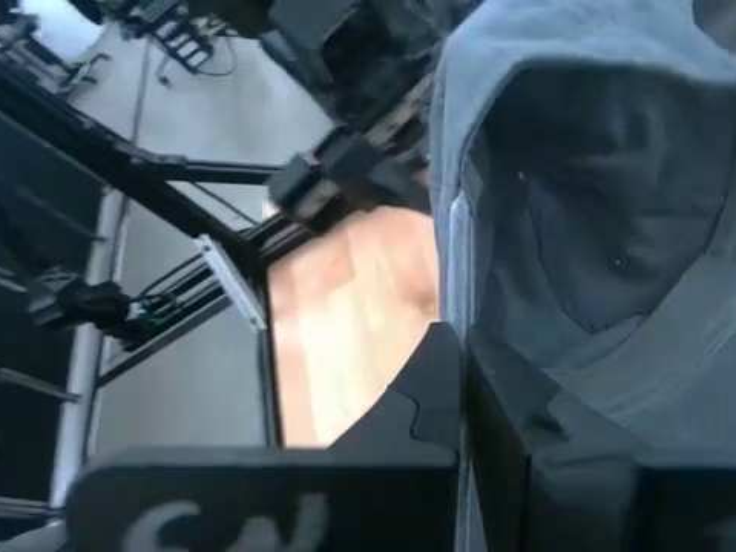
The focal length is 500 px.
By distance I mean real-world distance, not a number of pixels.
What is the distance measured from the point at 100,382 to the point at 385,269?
2.31 metres

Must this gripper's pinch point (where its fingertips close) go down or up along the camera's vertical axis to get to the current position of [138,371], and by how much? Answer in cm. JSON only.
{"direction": "down", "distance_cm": 40.8}

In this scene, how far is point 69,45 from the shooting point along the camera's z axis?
4.64 metres

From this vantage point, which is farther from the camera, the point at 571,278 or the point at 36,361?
the point at 36,361

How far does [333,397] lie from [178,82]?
3.96 m

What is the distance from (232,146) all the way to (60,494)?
188.4 centimetres

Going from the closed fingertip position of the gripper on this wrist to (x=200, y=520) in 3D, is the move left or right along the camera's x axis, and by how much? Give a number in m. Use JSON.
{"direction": "left", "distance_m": 0.031}

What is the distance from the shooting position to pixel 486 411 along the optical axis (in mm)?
78

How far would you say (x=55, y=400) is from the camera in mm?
2430

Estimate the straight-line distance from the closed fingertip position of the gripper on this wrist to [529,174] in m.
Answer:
0.09

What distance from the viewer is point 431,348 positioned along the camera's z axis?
0.09 meters

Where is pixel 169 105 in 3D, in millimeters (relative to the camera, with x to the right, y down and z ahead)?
(-1463, -1270, 3798)

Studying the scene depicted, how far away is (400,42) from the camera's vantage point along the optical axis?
11.00 inches

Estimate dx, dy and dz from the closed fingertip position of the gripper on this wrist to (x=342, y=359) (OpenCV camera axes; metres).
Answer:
(-0.049, 0.085, 0.513)

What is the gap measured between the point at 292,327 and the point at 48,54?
5.17m

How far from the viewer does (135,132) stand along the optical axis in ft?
12.71

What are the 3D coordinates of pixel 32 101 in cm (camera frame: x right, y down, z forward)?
(-33.8, -17.7, 52.8)

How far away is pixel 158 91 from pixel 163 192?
3.95 m

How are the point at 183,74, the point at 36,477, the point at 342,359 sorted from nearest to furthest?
the point at 342,359 < the point at 36,477 < the point at 183,74

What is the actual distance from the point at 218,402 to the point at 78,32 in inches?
203.24

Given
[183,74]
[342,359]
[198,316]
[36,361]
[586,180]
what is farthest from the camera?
[183,74]

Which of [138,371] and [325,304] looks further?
[138,371]

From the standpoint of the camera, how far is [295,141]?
8.405 ft

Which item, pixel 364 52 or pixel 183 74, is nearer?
pixel 364 52

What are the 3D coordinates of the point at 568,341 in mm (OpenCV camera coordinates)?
(68, 22, 165)

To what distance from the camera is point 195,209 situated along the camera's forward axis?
67.7 cm

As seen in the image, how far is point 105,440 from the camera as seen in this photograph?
2183 mm
